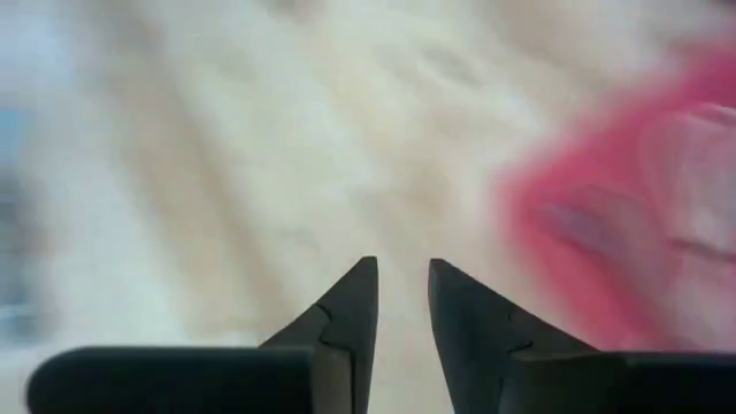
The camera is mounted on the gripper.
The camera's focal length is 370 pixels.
| closest to lens, the surface at (x=198, y=253) or the surface at (x=122, y=106) | The surface at (x=198, y=253). |
| depth at the surface at (x=205, y=90) | 30.7 centimeters. |
| camera-to-surface at (x=591, y=106) distance | 22.7 centimeters. |
| Distance (the surface at (x=591, y=106), the surface at (x=119, y=150)) | 36.5 centimeters. |
| the surface at (x=307, y=69) depth from viewpoint | 28.5 centimeters. |
